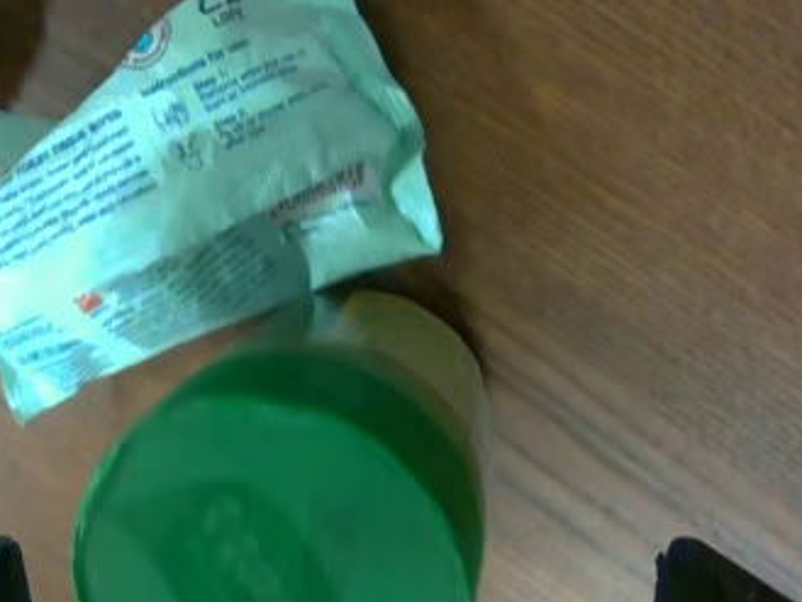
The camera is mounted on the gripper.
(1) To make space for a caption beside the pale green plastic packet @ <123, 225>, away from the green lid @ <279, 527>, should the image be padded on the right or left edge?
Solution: Left.
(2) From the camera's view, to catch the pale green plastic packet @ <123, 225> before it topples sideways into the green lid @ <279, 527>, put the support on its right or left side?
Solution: Right.
